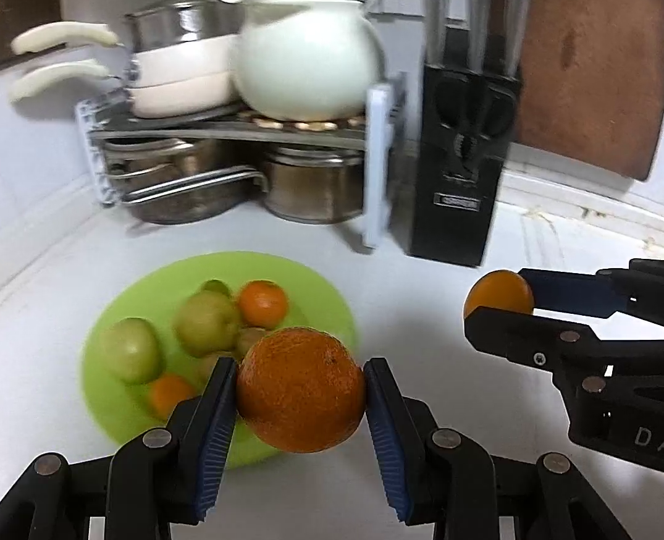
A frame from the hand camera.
How far does pixel <67, 453> sit from the glossy green plate at pixel <323, 283>? -> ~253 millimetres
At what distance from the camera does the glossy green plate at pixel <323, 283> appear? -> ~329 millimetres
Compare pixel <138, 185> with the white counter at pixel <37, 314>: which one is closer to the camera? -> the white counter at pixel <37, 314>
Distance between the white counter at pixel <37, 314> and pixel <138, 185> please -> ~192 millimetres
